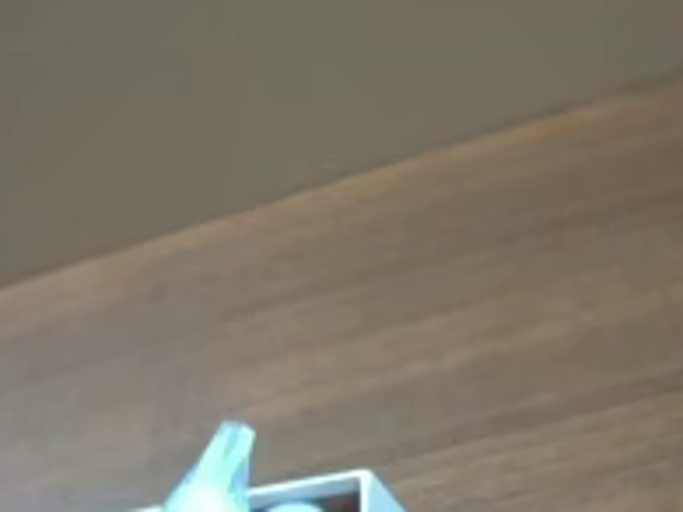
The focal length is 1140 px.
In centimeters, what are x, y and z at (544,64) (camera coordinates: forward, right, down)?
(70.8, 12.6, -11.7)

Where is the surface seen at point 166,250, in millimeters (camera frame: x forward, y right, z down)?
(801, -111, -1)

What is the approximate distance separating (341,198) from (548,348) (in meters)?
0.203

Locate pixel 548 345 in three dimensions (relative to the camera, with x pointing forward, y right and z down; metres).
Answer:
(0.619, 0.114, 0.049)

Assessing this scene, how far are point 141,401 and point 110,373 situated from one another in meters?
0.038

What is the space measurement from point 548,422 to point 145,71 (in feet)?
1.034

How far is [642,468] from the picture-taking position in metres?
0.546

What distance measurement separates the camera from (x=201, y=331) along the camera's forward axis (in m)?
0.740

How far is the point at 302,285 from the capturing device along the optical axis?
0.728 m

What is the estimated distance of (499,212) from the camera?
0.699 meters

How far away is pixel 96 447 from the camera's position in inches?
28.07

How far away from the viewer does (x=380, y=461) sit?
61.8cm

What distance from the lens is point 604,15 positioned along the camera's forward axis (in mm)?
682

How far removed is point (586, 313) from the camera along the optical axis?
62.1cm

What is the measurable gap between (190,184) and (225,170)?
0.083 ft

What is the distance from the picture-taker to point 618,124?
2.308 ft
